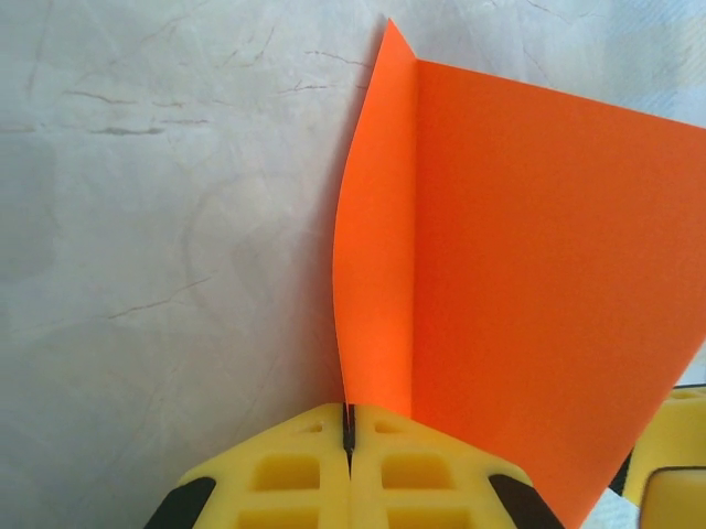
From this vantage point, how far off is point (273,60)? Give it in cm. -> Around 8.0 centimetres.
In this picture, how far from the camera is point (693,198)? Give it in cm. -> Around 8.5 centimetres.
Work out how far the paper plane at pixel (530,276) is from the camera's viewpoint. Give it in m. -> Around 0.099 metres.
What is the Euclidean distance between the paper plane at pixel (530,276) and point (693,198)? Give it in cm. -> Around 3.4 centimetres.
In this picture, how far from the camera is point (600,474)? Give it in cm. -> Around 10.6 centimetres.
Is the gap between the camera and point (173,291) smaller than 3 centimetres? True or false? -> False.
